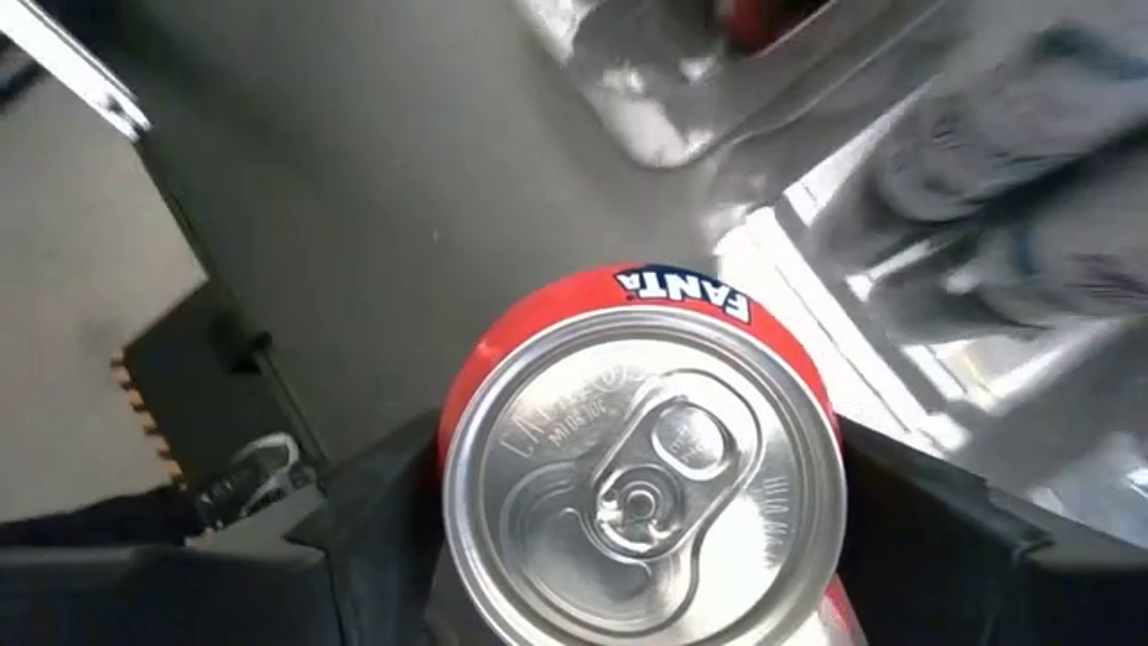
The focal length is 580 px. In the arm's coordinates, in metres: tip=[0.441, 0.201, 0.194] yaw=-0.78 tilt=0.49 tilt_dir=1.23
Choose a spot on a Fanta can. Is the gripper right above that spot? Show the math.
Fanta can: pixel (641, 471)
Going straight down, the gripper lands at: (632, 425)
Offset right in the picture ~ 0.005 m
Offset up in the picture ~ -0.004 m
Picture right, in the arm's axes = (cos(yaw), sin(yaw)) = (cos(-0.78), sin(-0.78)) = (0.711, -0.703)
Picture up, in the arm's axes = (-sin(yaw), cos(yaw)) = (0.703, 0.711)
Move = offset right * picture right + offset up * picture up = 0.005 * (0.711, -0.703) + (-0.004) * (0.703, 0.711) = (0.001, -0.006) m
Goal = tip + move = (0.441, 0.201) + (0.001, -0.006) = (0.442, 0.195) m
Distance to move = sqrt(0.001**2 + (-0.006)**2) = 0.006 m
Lined up (within 0.02 m)? 0.006 < 0.02, so yes
